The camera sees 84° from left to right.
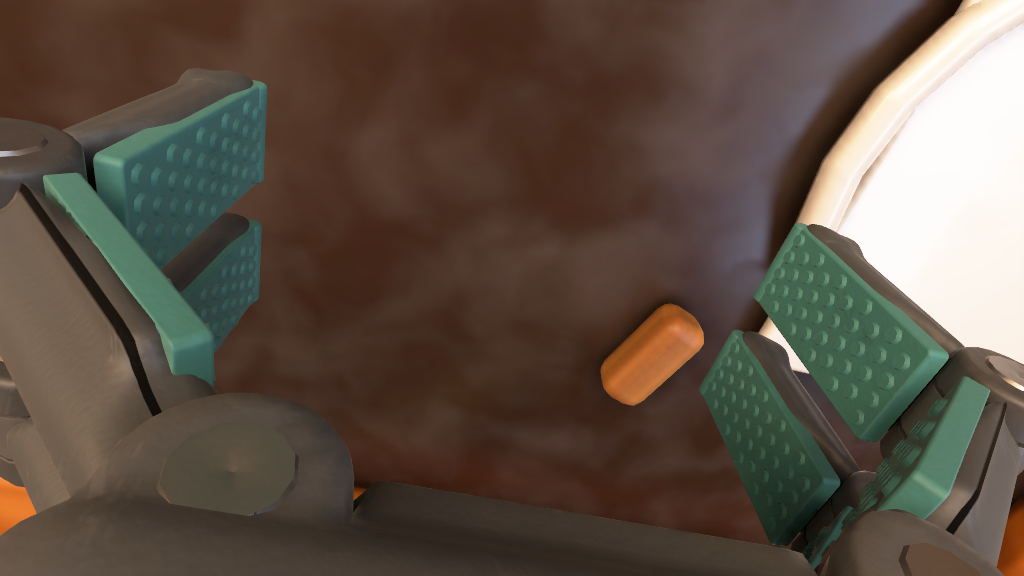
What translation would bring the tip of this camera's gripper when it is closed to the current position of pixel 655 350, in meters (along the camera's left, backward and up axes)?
(-0.065, -0.132, -0.035)

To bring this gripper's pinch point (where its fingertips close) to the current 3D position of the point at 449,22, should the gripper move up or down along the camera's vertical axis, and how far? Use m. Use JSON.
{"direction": "up", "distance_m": 0.091}

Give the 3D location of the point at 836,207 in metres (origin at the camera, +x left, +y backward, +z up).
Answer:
(-0.130, -0.226, 0.032)

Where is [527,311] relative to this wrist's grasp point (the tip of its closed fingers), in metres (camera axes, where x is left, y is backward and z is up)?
(-0.006, -0.147, -0.018)

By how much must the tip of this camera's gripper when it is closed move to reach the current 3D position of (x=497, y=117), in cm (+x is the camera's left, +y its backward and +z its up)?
(0.7, -9.8, 6.2)

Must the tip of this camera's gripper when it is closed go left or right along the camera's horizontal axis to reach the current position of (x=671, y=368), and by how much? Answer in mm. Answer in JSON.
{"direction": "right", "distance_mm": 74}

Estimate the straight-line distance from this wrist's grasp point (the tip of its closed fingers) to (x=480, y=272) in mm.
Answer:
137

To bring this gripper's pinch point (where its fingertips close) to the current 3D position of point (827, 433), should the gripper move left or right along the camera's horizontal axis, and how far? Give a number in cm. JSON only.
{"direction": "right", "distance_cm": 6.1}

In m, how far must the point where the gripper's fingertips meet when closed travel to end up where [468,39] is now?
0.121

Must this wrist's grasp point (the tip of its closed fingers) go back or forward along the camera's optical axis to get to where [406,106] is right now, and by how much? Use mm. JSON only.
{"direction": "forward", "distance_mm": 95}

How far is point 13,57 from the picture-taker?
0.214 m

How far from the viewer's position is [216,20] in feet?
0.681

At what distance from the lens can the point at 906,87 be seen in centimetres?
20.3

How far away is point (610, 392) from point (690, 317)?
52mm

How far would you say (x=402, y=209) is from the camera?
0.248 m

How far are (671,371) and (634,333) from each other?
2.5cm

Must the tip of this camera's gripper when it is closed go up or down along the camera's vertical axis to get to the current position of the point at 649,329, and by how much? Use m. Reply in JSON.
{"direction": "down", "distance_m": 0.026}

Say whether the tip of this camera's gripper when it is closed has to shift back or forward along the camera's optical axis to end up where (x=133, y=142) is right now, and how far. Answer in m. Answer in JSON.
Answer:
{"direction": "back", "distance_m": 0.055}

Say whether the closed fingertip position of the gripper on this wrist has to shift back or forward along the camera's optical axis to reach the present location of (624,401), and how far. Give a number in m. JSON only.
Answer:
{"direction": "forward", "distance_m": 0.148}
